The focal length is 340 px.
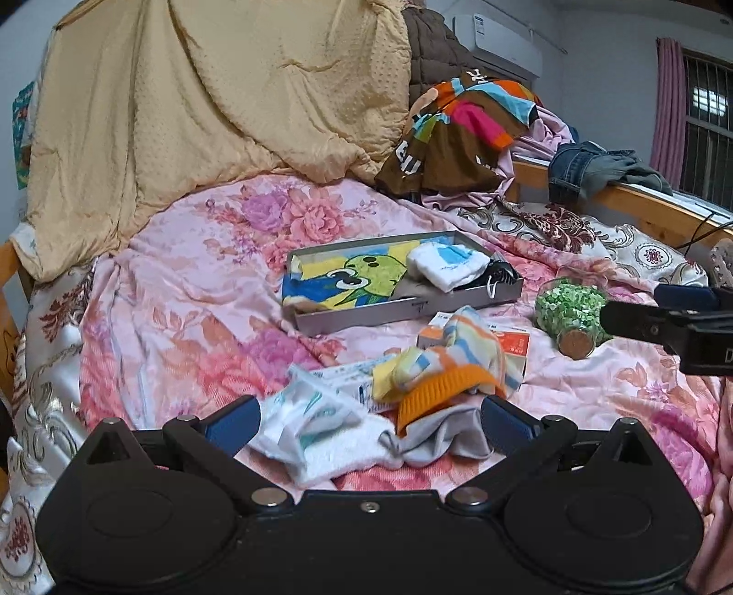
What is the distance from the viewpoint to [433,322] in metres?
0.418

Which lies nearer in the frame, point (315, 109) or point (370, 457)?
point (370, 457)

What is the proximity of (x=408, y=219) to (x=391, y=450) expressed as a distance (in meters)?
0.627

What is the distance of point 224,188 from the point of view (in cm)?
71.1

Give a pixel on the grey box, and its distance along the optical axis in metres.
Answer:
(402,311), 0.466 metres

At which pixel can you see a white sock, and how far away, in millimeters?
(320,434), 257 millimeters

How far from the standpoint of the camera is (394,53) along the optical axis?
78.1 cm

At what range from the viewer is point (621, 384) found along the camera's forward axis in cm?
33.2

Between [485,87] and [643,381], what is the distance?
832 millimetres

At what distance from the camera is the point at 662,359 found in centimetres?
33.6

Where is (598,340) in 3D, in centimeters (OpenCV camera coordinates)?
(32.6, 3.5, 41.1)

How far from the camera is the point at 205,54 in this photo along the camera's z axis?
71.1 cm

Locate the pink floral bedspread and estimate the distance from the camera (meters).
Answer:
[193,321], 0.341 meters

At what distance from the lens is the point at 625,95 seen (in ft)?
5.749

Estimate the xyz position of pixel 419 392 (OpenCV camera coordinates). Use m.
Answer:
(0.042, 0.065, 0.287)

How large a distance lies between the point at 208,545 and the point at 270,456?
0.185 m

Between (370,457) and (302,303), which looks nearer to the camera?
(370,457)

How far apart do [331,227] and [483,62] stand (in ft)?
5.352

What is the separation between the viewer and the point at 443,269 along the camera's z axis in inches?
17.59

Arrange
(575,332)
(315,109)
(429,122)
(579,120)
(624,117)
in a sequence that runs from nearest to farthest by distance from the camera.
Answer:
(575,332), (429,122), (315,109), (624,117), (579,120)
